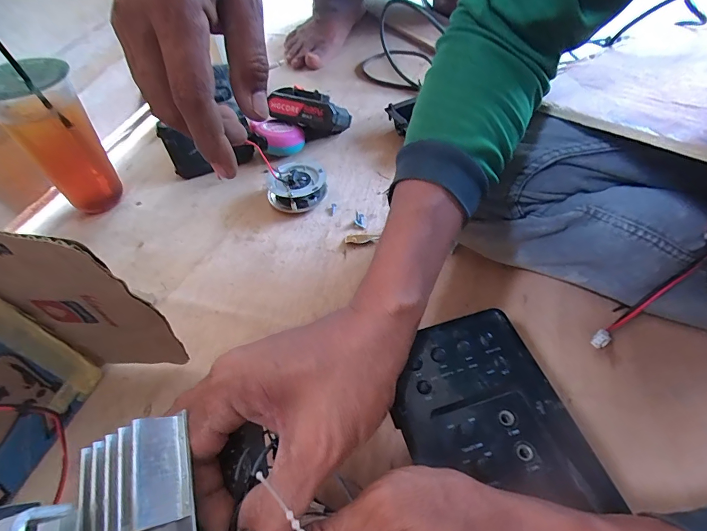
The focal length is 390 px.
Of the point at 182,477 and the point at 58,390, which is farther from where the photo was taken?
the point at 58,390

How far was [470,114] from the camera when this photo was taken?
0.262 meters

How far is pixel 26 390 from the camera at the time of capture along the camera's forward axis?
0.276 m

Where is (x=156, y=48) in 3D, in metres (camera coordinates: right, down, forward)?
(-0.106, -0.117, 0.208)

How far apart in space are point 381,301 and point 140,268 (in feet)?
1.053

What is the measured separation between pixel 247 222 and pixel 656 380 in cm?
42.4

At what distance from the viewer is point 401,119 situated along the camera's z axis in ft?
1.767

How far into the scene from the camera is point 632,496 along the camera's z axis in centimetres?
27.4

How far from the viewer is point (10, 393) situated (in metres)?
0.266

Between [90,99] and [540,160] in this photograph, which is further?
[90,99]

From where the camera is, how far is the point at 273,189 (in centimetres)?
45.6

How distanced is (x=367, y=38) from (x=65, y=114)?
0.567 metres

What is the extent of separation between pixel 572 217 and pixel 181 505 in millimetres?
330

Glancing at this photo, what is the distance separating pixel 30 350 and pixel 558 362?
41.4 cm

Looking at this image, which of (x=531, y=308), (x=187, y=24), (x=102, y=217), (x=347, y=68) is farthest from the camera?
(x=347, y=68)

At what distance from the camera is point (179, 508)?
0.566ft

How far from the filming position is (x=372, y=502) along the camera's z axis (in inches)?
6.45

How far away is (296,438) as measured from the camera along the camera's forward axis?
6.68 inches

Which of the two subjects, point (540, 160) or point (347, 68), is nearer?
point (540, 160)

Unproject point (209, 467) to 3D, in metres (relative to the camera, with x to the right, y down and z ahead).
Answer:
(-0.073, 0.102, 0.195)

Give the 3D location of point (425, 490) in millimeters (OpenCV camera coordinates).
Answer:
(32, 100, 171)

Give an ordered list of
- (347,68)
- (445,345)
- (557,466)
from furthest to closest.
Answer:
(347,68) → (445,345) → (557,466)

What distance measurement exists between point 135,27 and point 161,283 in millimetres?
259
